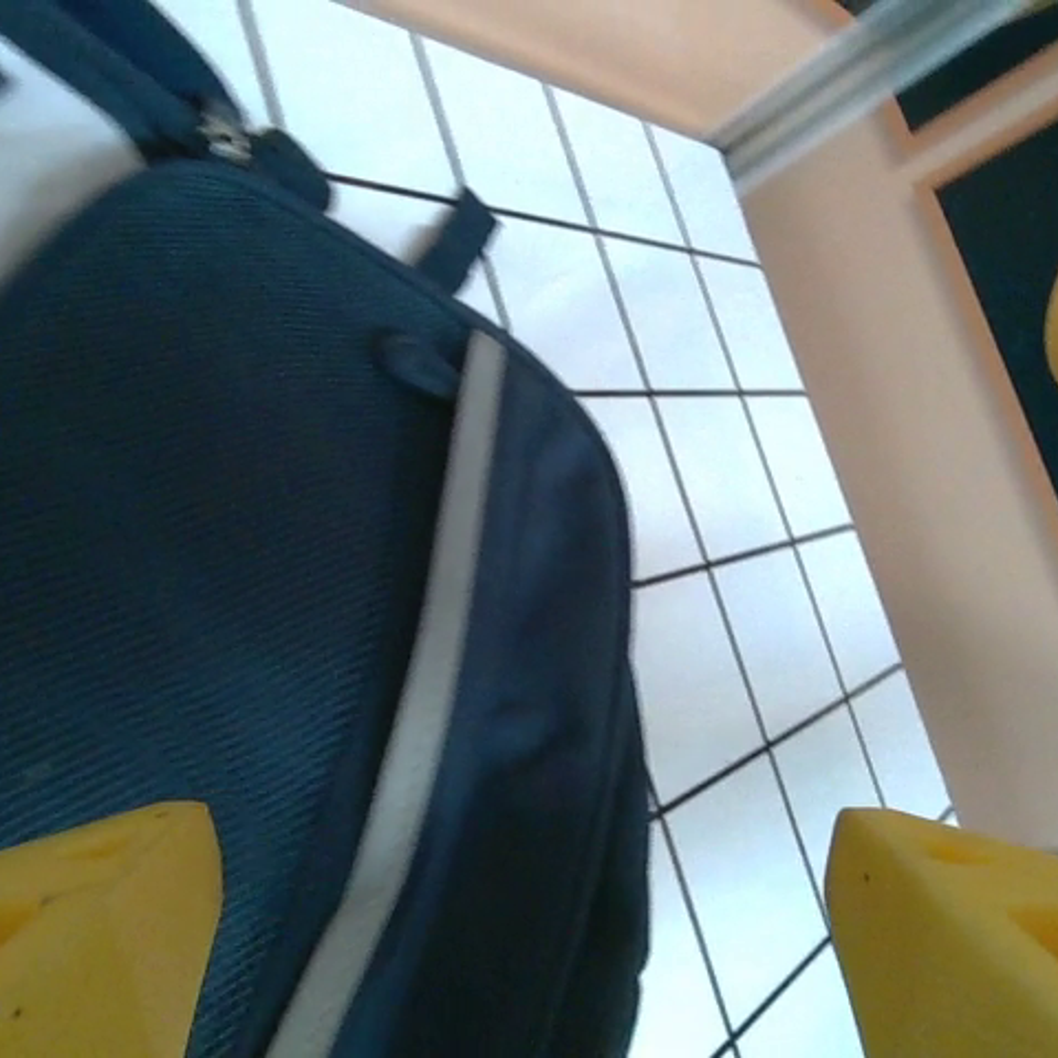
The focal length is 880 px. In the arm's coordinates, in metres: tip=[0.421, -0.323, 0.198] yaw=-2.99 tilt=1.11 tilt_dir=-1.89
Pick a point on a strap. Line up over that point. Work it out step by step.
Strap: pixel (466, 230)
Spot straight below the gripper: (17, 910)
Error right in the picture ≈ 0.121 m
Error up in the picture ≈ 0.299 m
Picture right, in the arm's axes = (cos(yaw), sin(yaw)) = (cos(-2.99), sin(-2.99)) = (-0.989, -0.151)
Picture up, in the arm's axes = (-sin(yaw), cos(yaw)) = (0.151, -0.989)
Move = error right × picture right + error up × picture up = 0.121 × (-0.989, -0.151) + 0.299 × (0.151, -0.989) = (-0.075, -0.314) m
New position = tip + move = (0.421, -0.323) + (-0.075, -0.314) = (0.346, -0.637) m
Length of the move = √((-0.075)² + (-0.314)²) = 0.323 m
Lined up to begin with (within 0.02 m)? 0.323 ≥ 0.02, so no
